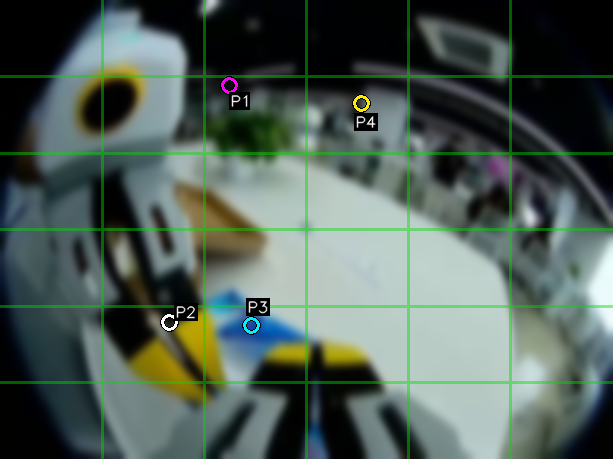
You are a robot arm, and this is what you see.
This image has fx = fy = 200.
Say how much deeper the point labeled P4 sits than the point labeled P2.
Roughly 4647 millimeters

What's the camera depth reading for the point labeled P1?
Roughly 4371 millimeters

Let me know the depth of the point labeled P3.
Roughly 125 millimeters

